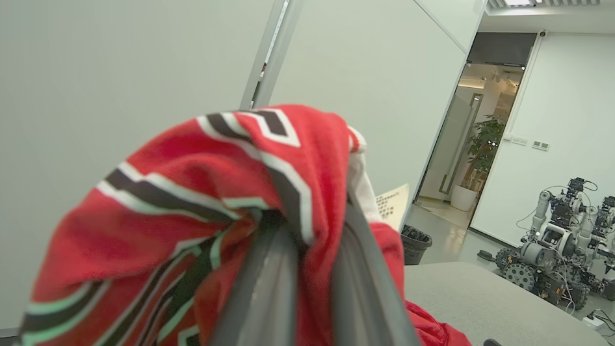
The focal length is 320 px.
Looking at this photo, what's the depth of pixel (10, 218) in cm? A rough figure will do.
=> Approximately 59 cm
the camera and pixel (545, 39) less than 600 cm apart?
=> Yes
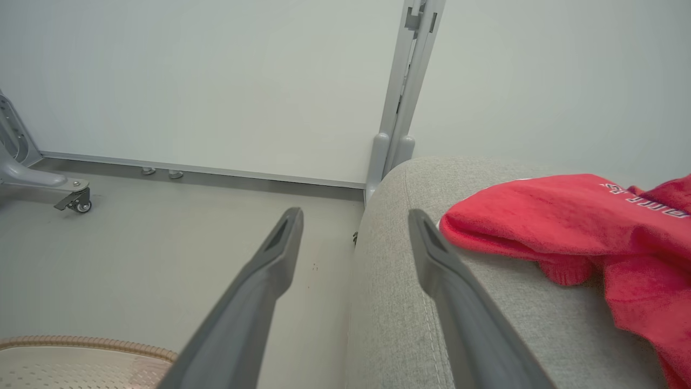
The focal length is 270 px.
Looking at this photo, what's the depth of the plain wall @ (216, 81) in cm? A rough figure will do.
=> Approximately 60 cm
the camera and pixel (448, 169) less than 60 cm apart?
=> Yes
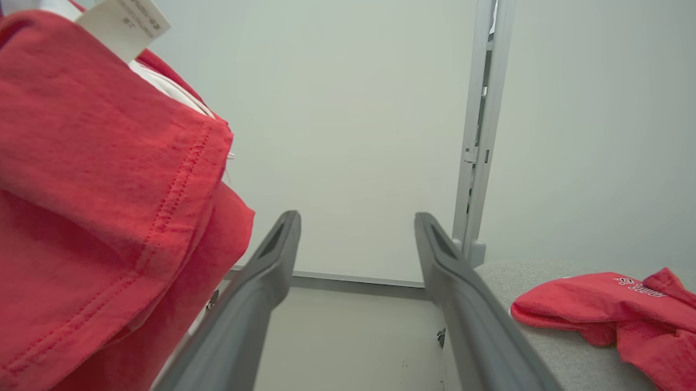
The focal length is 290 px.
Looking at this photo, what's the depth of the hanging garment @ (82, 203) in cm? A rough figure will do.
=> Approximately 12 cm
the camera and the jersey @ (622, 313) less than 50 cm apart?
=> Yes
